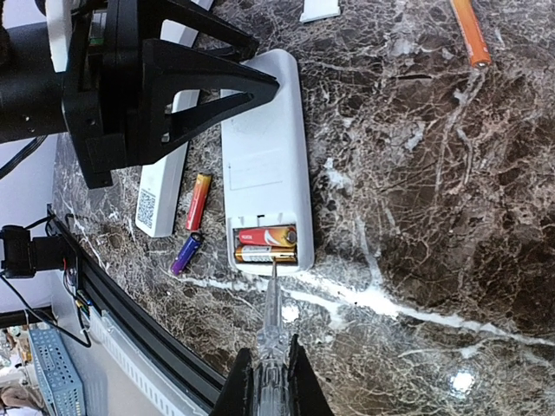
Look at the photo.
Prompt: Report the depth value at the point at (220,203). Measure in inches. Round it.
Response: 8 inches from the camera.

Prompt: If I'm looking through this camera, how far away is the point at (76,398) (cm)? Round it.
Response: I'd estimate 48 centimetres.

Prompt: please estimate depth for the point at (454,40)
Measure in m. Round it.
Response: 0.11 metres or so.

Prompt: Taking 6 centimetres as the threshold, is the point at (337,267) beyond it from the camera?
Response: Yes.

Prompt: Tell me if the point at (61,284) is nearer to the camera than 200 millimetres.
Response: No.

